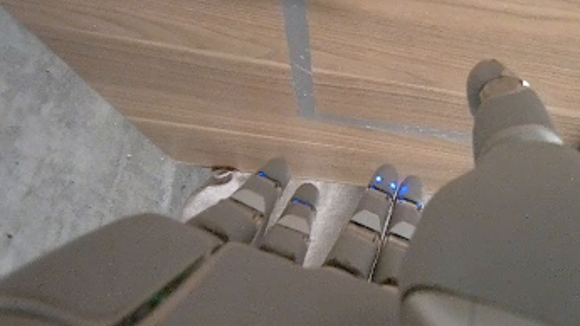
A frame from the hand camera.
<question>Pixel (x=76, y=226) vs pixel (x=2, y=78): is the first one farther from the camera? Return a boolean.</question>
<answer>True</answer>
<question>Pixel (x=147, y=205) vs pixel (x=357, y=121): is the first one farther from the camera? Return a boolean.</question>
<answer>True</answer>
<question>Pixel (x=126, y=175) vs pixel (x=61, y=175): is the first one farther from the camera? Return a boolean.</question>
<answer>True</answer>
